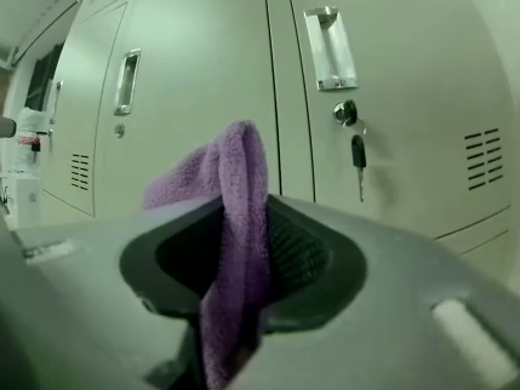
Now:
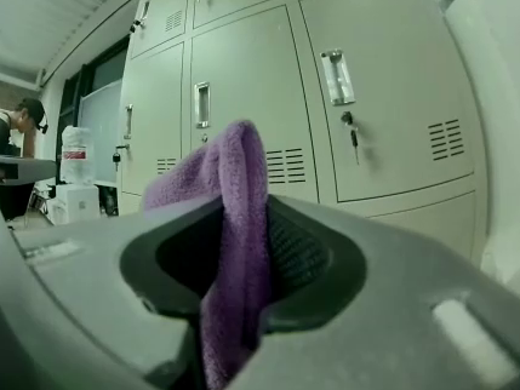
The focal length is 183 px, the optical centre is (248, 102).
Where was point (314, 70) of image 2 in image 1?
[292, 33]
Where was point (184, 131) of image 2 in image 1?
[102, 117]
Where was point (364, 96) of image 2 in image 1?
[372, 82]
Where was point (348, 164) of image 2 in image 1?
[340, 194]
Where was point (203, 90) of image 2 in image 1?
[131, 61]
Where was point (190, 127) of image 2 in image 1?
[109, 113]
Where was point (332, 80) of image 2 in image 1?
[321, 50]
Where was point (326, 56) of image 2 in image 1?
[313, 14]
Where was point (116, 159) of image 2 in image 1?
[35, 146]
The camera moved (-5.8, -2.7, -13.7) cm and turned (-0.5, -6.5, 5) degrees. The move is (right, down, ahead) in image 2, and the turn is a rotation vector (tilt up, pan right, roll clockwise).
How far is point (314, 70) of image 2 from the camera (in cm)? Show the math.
In image 1: (292, 33)
Lens distortion: small
Without the rotation = (292, 33) rotated by (0.5, 6.5, -5) degrees = (308, 24)
Disparity in y = 24 - 70 = -46 px
Pixels from centre = 24 - 102 = -78 px
Depth = (focal length * move down - pixels from centre * move ahead) / disparity = (183 * (-2.7) - (-78) * (-13.7)) / (-46) = (-494.1 - 1068.6) / (-46) = -1562.7 / (-46) = 34.0 cm
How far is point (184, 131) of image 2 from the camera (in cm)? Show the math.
In image 1: (102, 117)
Lens distortion: too large to triangulate
Depth by eye ≈ 42.3 cm
